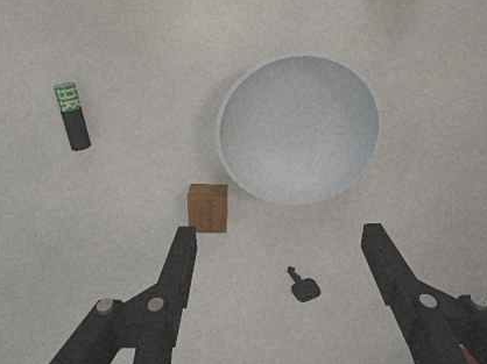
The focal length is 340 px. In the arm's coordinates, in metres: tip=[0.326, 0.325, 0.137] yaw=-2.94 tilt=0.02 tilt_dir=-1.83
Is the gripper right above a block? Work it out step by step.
Block: pixel (207, 207)
Going straight down, the gripper lands at: (262, 120)
Error right in the picture ≈ -0.045 m
Error up in the picture ≈ -0.068 m
Picture right, in the arm's axes = (cos(yaw), sin(yaw)) = (cos(-2.94), sin(-2.94)) = (-0.980, -0.200)
Picture up, in the arm's axes = (-sin(yaw), cos(yaw)) = (0.200, -0.980)
Move = error right · picture right + error up · picture up = -0.045 · (-0.980, -0.200) + (-0.068) · (0.200, -0.980) = (0.030, 0.076) m
Target = tip + move = (0.326, 0.325) + (0.030, 0.076) = (0.356, 0.401) m
Distance to move = √(0.030² + 0.076²) = 0.082 m
Lined up (within 0.02 m)? 0.082 ≥ 0.02, so no
